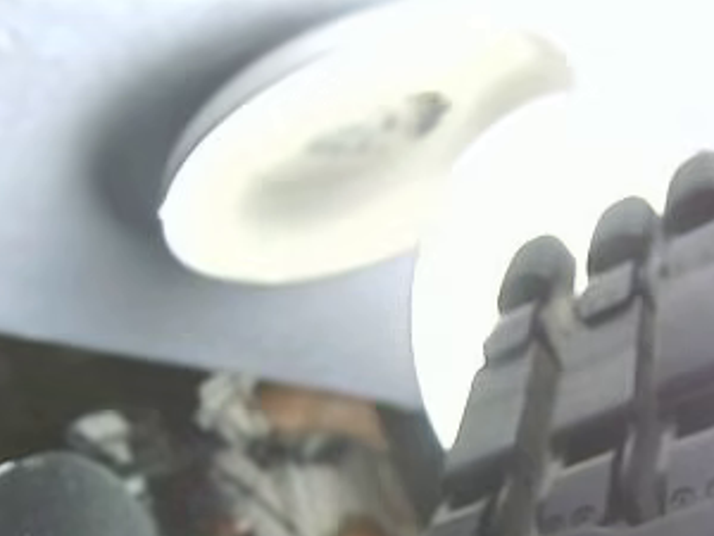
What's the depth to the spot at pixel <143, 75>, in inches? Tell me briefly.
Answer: Looks like 12.0 inches.
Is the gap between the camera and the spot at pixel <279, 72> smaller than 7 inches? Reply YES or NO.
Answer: NO
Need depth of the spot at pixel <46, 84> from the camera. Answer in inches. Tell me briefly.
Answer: 11.4 inches.
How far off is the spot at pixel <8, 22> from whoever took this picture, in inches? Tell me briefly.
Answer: About 10.3 inches from the camera.
